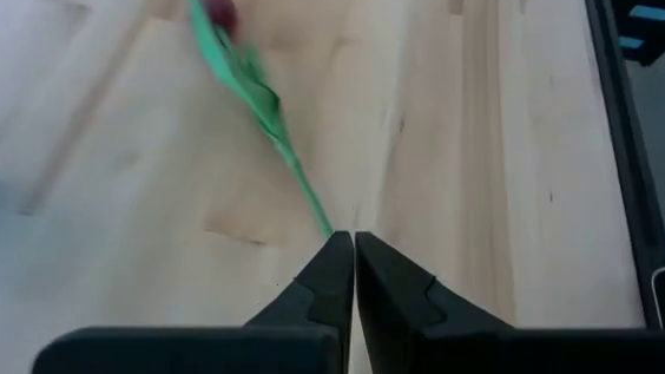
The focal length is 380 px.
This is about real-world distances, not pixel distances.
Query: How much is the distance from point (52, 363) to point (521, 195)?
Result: 23.7 centimetres
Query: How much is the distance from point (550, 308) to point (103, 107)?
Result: 27.6 centimetres
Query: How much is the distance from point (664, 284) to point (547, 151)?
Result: 9.2 centimetres
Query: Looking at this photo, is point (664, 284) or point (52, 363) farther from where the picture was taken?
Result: point (664, 284)
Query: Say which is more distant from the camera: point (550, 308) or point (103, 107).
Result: point (103, 107)
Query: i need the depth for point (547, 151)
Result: 24.5 centimetres
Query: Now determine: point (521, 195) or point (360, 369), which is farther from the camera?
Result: point (521, 195)
